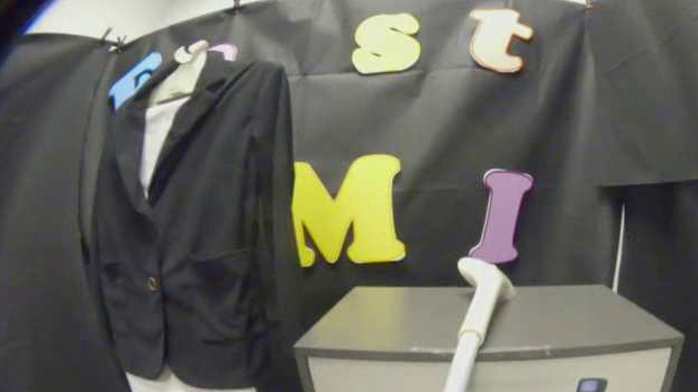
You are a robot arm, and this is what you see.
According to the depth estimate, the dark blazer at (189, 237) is 54.3 cm from the camera.
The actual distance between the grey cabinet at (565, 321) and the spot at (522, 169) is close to 55.7 cm.
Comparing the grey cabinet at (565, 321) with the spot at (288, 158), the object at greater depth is the spot at (288, 158).
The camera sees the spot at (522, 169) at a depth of 86.4 cm.
